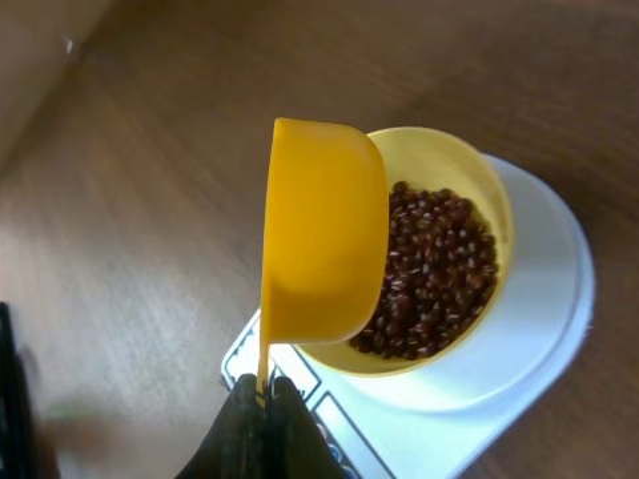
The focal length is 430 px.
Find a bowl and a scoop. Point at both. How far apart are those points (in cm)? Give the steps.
Bowl: pixel (429, 159), depth ≈ 21.4 cm
Scoop: pixel (325, 201), depth ≈ 10.5 cm
Gap across the image ≈ 7.2 cm
Depth gap = 21.4 - 10.5 = 10.9 cm
Total distance = sqrt(gap across the image^2 + depth gap^2) = sqrt(7.2^2 + 10.9^2) = 13.1 cm
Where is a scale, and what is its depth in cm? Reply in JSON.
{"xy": [412, 423], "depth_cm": 21.9}
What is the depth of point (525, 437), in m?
0.209
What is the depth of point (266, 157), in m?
0.390
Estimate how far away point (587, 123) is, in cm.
24.1
